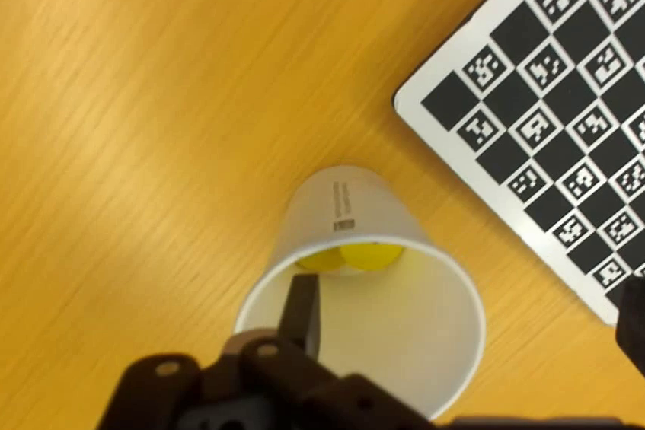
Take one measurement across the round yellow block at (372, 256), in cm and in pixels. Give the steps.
Physical size ≈ 2.8 cm
Edges: (343, 256), (397, 256)
Size in the image = 397 − 343 = 54 px
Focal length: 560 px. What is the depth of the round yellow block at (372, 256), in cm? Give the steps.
Distance from the camera = focal length × physical size / size in the image = 560 × 2.8 / 54 = 29.0 cm
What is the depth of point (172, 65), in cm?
25.1
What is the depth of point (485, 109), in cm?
25.4
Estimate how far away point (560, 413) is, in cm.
36.4
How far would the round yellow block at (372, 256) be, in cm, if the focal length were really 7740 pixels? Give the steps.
Distance from the camera = focal length × physical size / size in the image = 7740 × 2.8 / 54 = 401.3 cm
